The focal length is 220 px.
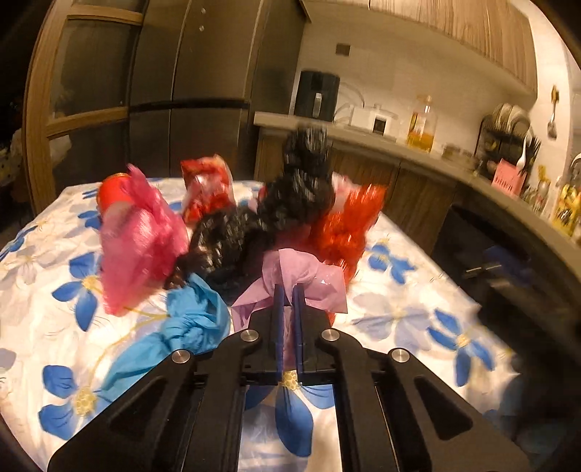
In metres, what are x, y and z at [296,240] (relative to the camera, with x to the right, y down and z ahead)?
(0.006, 0.002, 0.180)

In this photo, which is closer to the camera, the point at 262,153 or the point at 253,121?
the point at 253,121

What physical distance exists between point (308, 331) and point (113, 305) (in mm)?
158

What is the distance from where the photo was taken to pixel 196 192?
271 millimetres

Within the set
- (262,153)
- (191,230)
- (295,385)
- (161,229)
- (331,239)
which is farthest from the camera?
(262,153)

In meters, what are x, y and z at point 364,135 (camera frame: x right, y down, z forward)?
(0.294, -0.397, 0.779)

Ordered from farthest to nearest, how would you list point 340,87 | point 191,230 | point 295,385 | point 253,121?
point 340,87 → point 253,121 → point 191,230 → point 295,385

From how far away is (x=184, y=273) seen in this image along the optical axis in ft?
0.590

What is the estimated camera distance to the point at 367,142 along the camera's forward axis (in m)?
0.788

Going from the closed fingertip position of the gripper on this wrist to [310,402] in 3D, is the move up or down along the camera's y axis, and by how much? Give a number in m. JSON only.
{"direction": "down", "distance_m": 0.079}

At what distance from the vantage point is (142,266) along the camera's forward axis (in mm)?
144

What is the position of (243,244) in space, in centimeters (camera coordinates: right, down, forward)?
(-3.6, 0.6, 17.3)

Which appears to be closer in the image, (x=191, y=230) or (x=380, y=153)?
(x=191, y=230)

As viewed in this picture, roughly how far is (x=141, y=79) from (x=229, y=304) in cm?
120.3

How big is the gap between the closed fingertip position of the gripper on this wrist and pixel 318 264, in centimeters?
2.7

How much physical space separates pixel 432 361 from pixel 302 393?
131 millimetres

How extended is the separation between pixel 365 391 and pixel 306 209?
0.428 feet

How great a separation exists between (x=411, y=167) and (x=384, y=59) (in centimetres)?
85.1

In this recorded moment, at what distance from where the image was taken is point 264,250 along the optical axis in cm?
16.9

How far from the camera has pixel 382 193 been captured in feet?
0.643

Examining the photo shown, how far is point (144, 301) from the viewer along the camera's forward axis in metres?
0.155

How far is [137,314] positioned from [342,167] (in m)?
0.878

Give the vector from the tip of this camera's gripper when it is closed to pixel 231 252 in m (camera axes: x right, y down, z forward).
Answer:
(-0.045, -0.023, 0.042)

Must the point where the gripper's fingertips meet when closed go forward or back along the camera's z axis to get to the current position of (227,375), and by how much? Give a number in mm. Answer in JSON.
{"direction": "back", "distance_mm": 73}

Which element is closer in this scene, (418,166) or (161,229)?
(161,229)

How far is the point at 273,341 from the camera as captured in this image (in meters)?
0.078

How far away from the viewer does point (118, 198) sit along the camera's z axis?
8.19 inches
